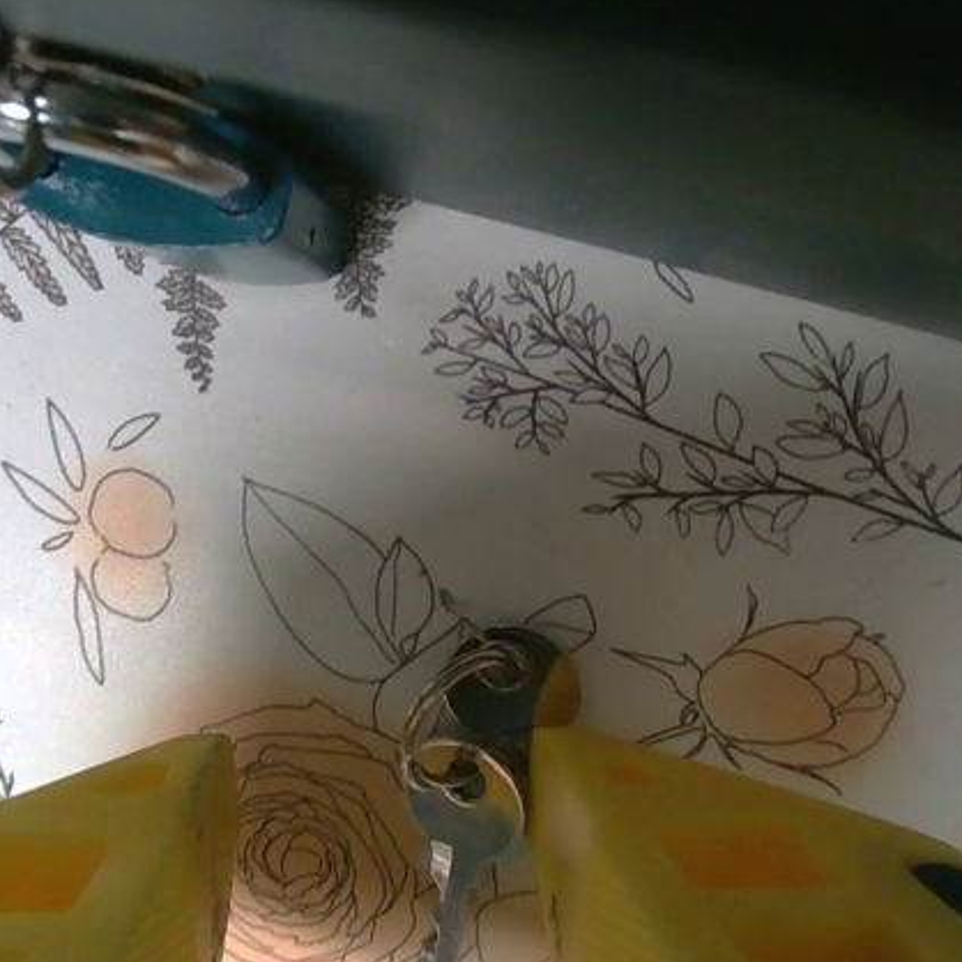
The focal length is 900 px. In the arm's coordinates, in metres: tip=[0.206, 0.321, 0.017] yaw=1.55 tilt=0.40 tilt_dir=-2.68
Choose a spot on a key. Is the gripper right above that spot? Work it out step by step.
Key: at (470, 822)
Spot straight below the gripper: (388, 760)
Gap right in the picture ≈ 0.009 m
Gap up in the picture ≈ -0.007 m
Picture right, in the arm's axes = (cos(yaw), sin(yaw)) = (cos(1.55), sin(1.55)) = (0.021, 1.000)
Picture up, in the arm's axes = (-sin(yaw), cos(yaw)) = (-1.000, 0.021)
Move = gap right × picture right + gap up × picture up = 0.009 × (0.021, 1.000) + (-0.007) × (-1.000, 0.021) = (0.007, 0.009) m
Goal = tip + move = (0.206, 0.321) + (0.007, 0.009) = (0.213, 0.330) m
Distance to move = √(0.007² + 0.009²) = 0.011 m
Lined up (within 0.02 m)? 0.011 < 0.02, so yes
